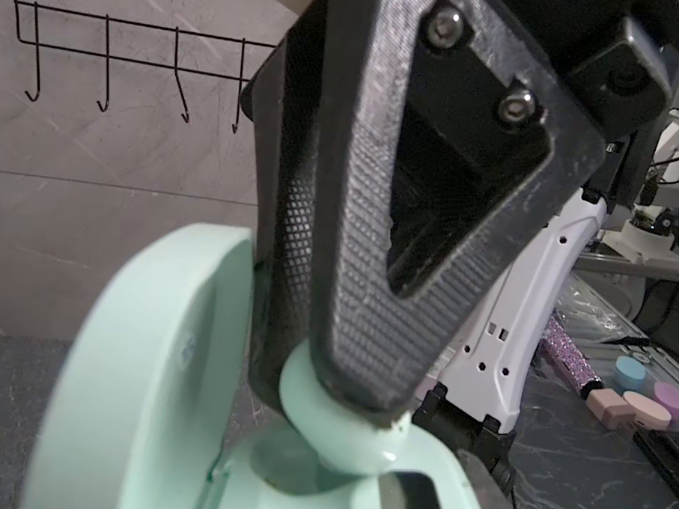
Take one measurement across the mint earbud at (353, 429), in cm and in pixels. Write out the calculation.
True size ≈ 2.0 cm
Opposite edges: (281, 376), (395, 460)
Size in the image = √((395 - 281)² + (460 - 376)²) = 142 px
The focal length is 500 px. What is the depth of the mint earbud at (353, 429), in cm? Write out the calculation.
Depth = focal length × true size / size in the image = 500 × 2.0 / 142 = 7.0 cm
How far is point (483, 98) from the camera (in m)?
0.101
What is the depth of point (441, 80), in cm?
10.0
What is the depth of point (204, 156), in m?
0.642
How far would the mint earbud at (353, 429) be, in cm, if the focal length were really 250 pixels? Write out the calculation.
Depth = focal length × true size / size in the image = 250 × 2.0 / 142 = 3.5 cm
